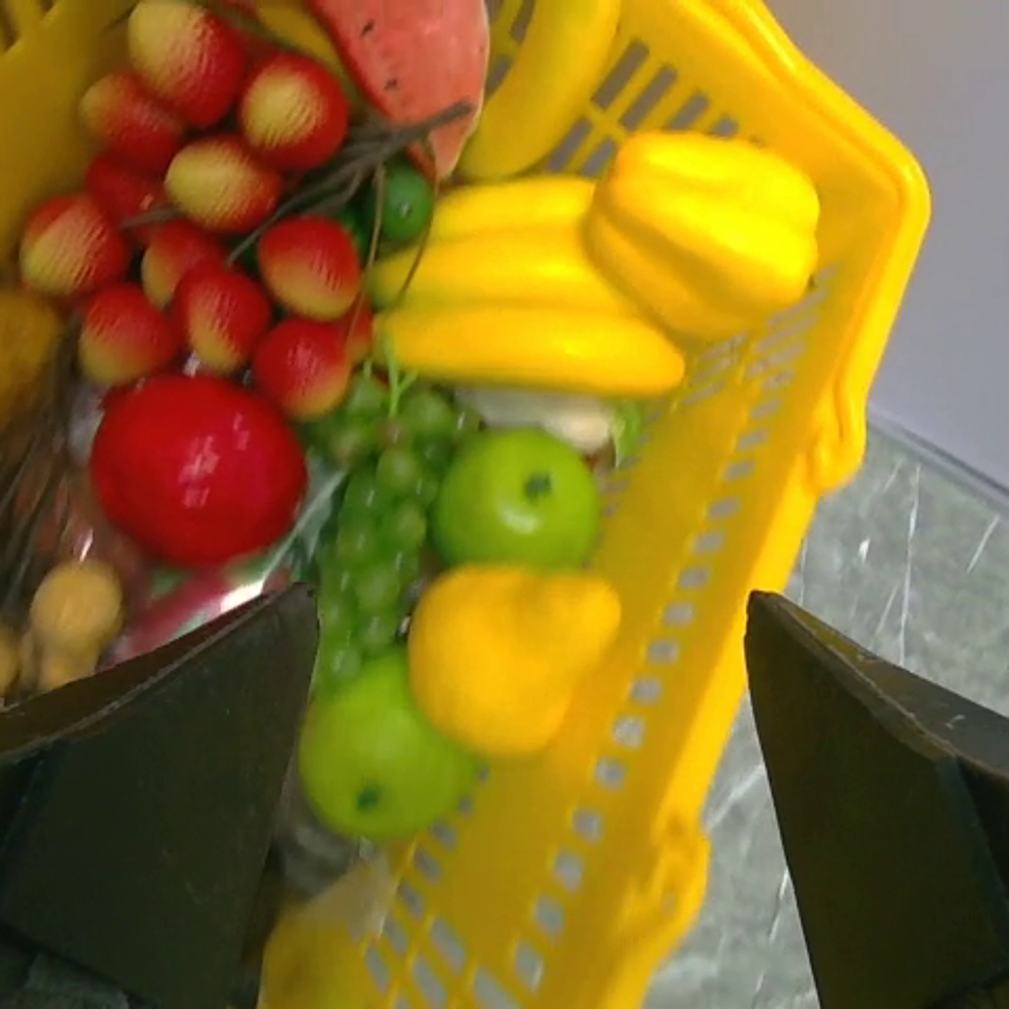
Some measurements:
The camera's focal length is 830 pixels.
Give me the depth of the red apple. Tell me briefly. -> 291 mm from the camera.
Give me the depth of the watermelon slice. Tell me briefly. -> 329 mm from the camera.
Give me the depth of the strawberries. Tell me briefly. -> 322 mm from the camera.
will need to grip the red apple, how wide is it
Tell me briefly. -> My estimate is 75 mm.
